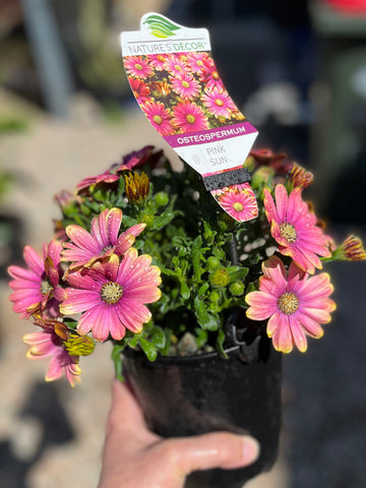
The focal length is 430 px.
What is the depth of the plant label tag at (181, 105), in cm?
22.2
